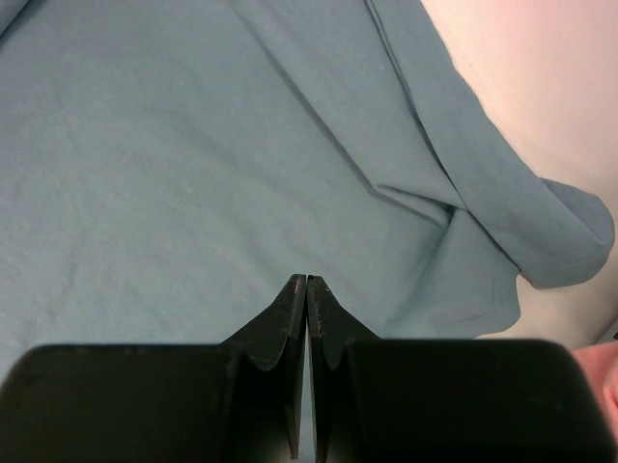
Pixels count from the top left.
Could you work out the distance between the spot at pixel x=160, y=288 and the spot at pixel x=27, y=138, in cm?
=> 13.0 centimetres
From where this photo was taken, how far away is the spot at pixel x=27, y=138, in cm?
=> 24.5 centimetres
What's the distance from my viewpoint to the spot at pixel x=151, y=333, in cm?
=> 26.9 centimetres
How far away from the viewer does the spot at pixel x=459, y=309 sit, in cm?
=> 28.2 centimetres
